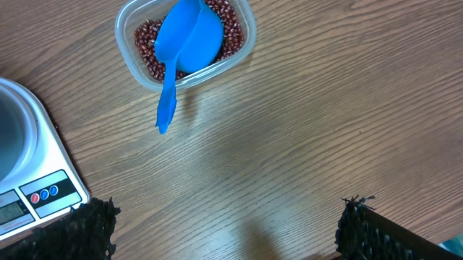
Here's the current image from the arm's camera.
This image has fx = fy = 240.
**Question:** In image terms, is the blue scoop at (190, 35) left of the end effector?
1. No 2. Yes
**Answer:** 2. Yes

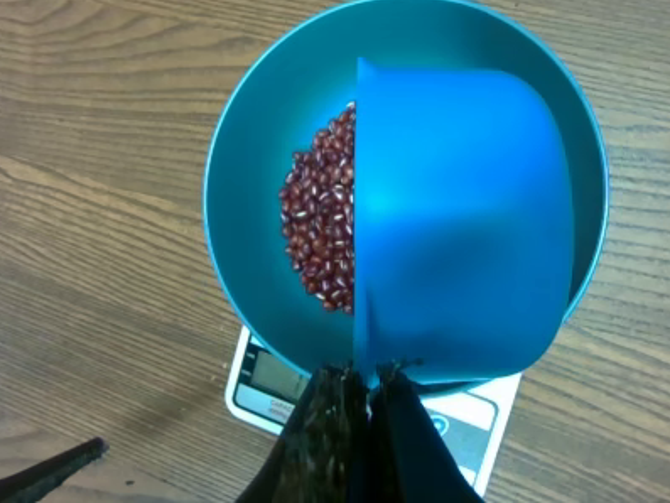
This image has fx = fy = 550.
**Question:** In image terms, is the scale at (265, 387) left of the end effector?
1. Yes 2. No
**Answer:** 1. Yes

